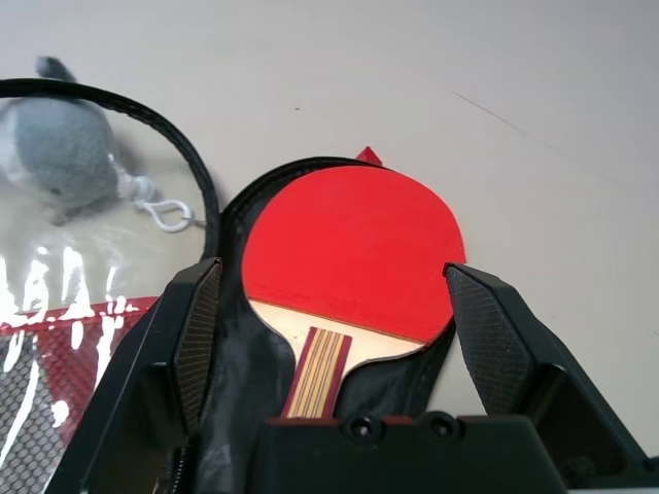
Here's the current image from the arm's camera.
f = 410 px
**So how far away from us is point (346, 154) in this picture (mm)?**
331

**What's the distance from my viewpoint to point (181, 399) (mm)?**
84

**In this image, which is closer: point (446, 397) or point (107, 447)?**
point (107, 447)

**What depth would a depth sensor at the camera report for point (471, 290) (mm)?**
115

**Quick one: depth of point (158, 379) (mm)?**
79

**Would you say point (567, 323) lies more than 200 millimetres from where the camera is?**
Yep.

